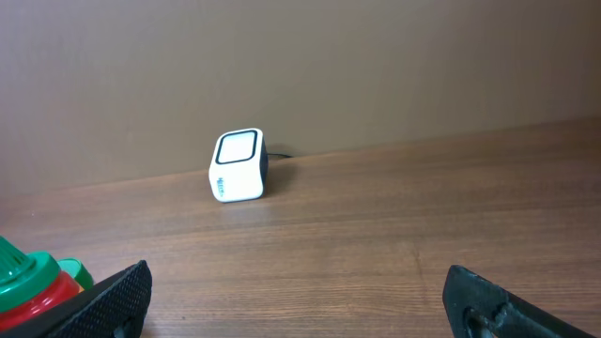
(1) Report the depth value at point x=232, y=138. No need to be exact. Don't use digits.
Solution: Fifty-five centimetres.
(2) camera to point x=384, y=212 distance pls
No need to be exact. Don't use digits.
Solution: Forty-one centimetres.
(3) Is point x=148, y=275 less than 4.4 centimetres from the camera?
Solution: No.
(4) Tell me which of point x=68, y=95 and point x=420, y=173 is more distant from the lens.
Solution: Point x=68, y=95.
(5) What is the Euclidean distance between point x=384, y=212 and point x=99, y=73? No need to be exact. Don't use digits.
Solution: Sixty centimetres.
